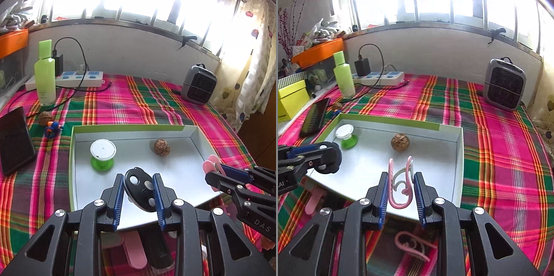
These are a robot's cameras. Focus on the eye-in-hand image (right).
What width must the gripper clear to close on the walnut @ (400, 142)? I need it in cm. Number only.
3.0
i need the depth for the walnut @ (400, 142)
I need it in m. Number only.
0.201
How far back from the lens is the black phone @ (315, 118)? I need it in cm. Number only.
30.4
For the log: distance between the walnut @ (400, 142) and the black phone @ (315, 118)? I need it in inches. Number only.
10.3
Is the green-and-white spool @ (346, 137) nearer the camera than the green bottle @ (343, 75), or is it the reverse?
green-and-white spool
